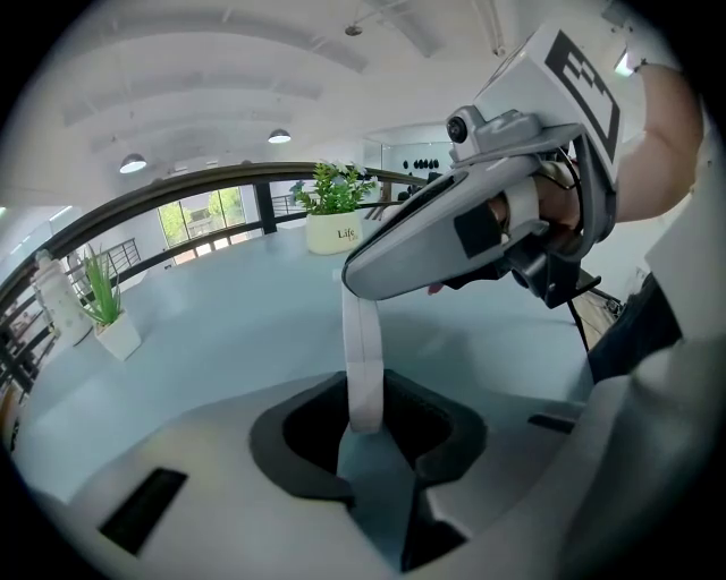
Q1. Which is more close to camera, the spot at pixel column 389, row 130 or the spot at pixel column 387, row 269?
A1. It's the spot at pixel column 387, row 269.

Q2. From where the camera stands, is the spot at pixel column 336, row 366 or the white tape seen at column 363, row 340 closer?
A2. The white tape seen at column 363, row 340 is nearer.

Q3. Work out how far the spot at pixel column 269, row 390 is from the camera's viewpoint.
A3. Roughly 0.103m from the viewpoint.

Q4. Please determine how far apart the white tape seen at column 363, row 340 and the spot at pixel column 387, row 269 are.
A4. The distance is about 0.044m.

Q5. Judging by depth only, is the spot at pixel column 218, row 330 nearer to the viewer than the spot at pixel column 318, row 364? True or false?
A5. false

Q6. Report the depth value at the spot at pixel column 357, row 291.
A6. 0.090m from the camera.

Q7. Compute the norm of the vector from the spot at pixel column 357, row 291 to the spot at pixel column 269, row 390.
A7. Close to 0.096m.

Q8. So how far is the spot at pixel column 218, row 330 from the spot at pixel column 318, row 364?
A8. Just about 0.125m.

